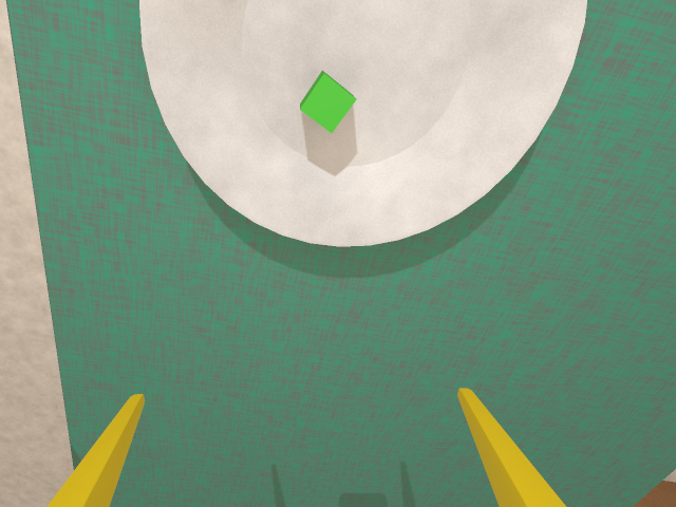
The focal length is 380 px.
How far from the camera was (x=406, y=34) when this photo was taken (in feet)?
0.66

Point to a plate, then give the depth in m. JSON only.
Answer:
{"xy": [404, 125], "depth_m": 0.222}

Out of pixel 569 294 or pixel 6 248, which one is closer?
pixel 569 294

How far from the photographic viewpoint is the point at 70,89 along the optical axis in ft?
0.65

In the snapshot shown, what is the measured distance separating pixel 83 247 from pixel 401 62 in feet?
0.76

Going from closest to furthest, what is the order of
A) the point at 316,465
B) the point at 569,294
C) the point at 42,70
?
1. the point at 42,70
2. the point at 569,294
3. the point at 316,465

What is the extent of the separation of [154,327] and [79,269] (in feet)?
0.22

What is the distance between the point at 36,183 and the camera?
0.729ft

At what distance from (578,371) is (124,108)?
0.39 m

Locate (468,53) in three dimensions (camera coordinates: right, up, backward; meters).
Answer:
(0.067, 0.104, -0.208)

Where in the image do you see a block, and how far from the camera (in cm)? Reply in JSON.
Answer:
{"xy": [326, 101], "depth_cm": 19.3}

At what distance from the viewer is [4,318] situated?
51.27 inches

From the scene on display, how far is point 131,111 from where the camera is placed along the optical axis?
208 mm

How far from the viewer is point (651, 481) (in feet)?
1.40

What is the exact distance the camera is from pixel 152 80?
0.18 m

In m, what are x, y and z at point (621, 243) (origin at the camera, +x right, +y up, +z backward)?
(0.189, 0.007, -0.279)

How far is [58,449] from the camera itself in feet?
5.50

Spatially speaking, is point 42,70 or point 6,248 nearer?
point 42,70

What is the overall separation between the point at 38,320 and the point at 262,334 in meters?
1.48
